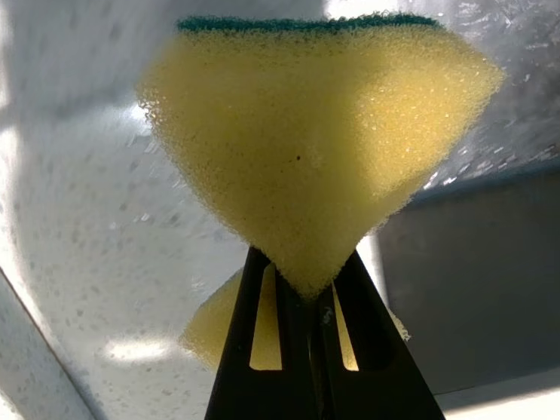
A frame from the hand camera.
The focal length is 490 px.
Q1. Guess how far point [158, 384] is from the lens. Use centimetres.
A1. 24.0 centimetres

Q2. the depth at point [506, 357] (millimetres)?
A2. 288 millimetres

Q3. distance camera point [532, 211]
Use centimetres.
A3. 39.8 centimetres

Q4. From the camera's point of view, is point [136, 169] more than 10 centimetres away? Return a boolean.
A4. True

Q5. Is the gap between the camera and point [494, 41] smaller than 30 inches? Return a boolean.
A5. True

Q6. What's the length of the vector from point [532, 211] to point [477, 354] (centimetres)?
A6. 15.7 centimetres

